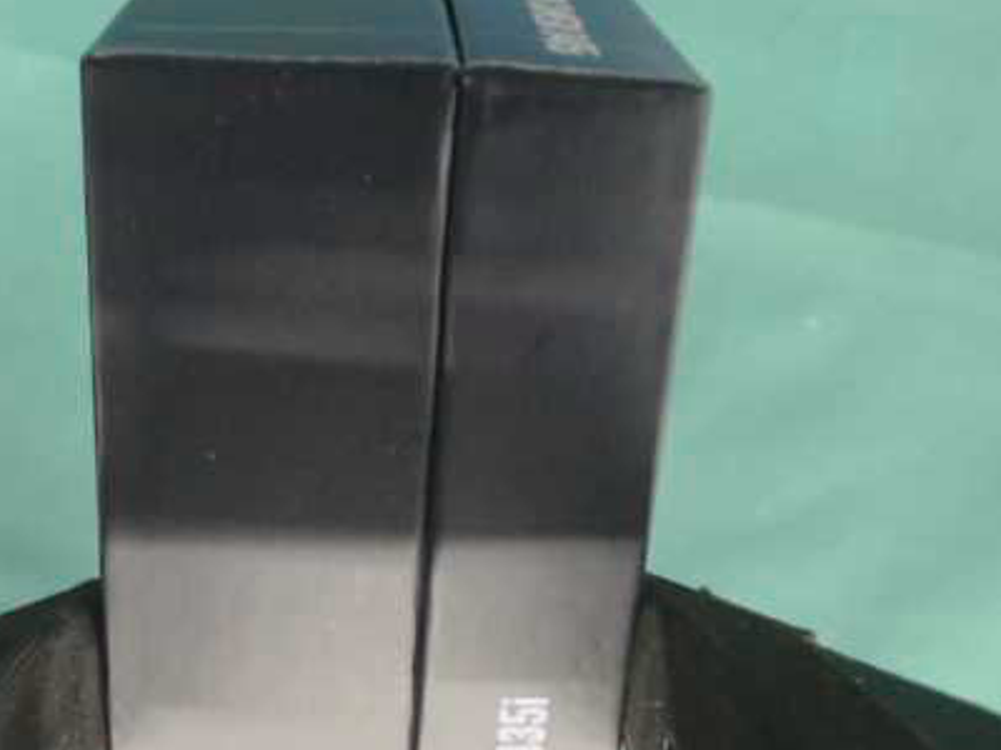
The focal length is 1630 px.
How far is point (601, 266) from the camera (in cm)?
12.0
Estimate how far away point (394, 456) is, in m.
0.127
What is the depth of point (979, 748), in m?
0.101
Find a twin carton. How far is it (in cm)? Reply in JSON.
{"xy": [274, 386], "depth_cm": 12.3}
